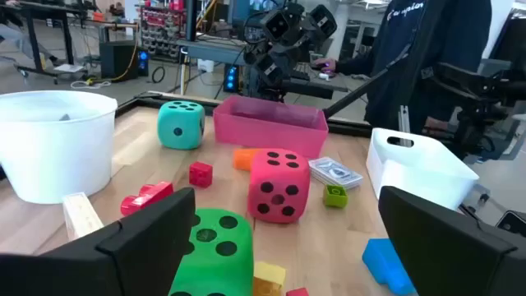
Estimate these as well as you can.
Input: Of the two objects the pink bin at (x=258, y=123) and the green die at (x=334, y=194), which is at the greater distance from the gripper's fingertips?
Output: pink bin
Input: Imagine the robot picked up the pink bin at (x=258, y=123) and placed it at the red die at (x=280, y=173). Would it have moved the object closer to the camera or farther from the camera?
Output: closer
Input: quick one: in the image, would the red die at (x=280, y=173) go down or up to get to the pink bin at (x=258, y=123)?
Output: up
